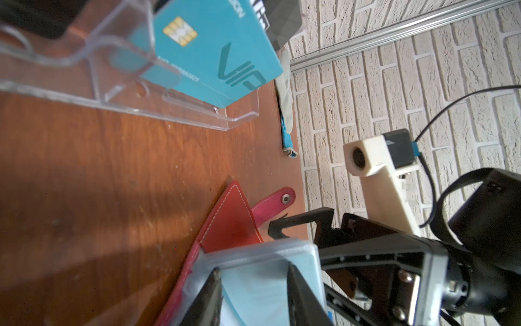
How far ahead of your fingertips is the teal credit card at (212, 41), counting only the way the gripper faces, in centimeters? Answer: Around 3.2 centimeters to go.
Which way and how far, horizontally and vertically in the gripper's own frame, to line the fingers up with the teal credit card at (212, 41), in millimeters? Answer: Shift 18 millimeters left and 99 millimeters up.
